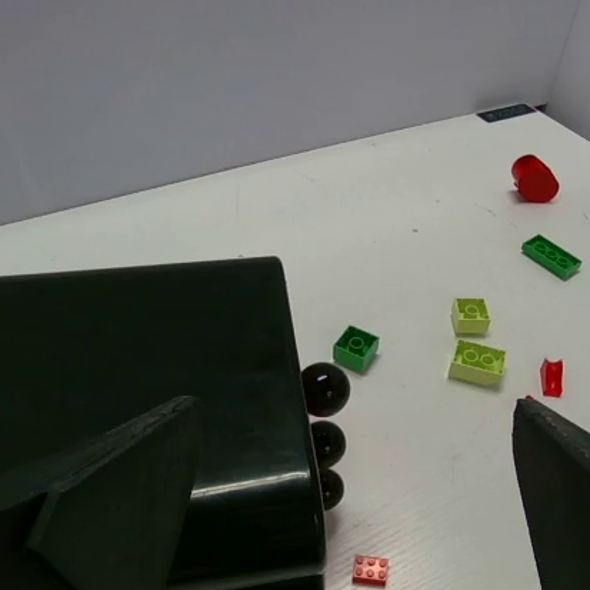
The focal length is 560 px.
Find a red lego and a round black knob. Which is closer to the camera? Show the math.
Red lego: pixel (552, 370), depth ~ 52.5 cm
Round black knob: pixel (326, 386), depth ~ 30.6 cm
Depths: 30.6 < 52.5
Answer: round black knob
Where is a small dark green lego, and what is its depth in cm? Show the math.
Position in the image: (539, 249)
Edges: (528, 241), (574, 272)
Span in the image = sqrt((574 - 528)**2 + (272 - 241)**2) = 55 px
Actual span ~ 6.5 cm
Depth = focal length * actual span / span in the image = 560 * 6.5 / 55 = 66.2 cm
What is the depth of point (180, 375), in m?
0.27
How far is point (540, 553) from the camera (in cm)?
12.4
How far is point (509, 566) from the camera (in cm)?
41.0
